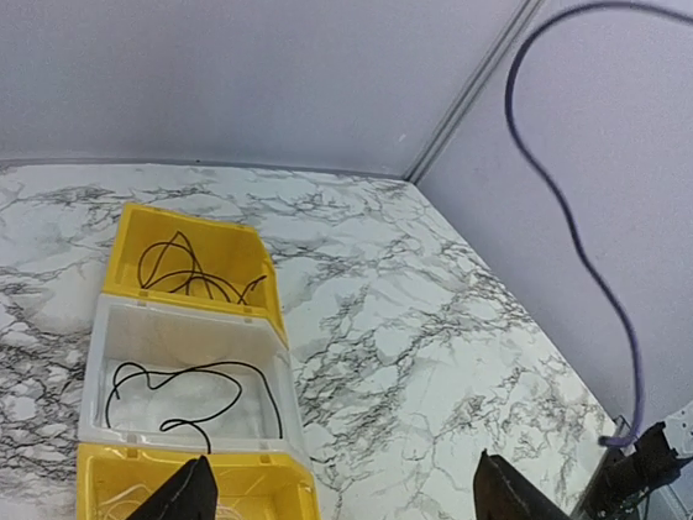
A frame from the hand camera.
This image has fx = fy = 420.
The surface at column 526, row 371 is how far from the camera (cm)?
62.2 centimeters
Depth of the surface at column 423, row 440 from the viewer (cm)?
42.7 centimeters
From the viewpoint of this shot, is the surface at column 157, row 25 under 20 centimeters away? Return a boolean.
False
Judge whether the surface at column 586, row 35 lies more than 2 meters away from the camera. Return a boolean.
False
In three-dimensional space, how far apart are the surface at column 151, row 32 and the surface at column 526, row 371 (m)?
0.741 meters
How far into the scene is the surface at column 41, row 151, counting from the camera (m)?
0.452 meters
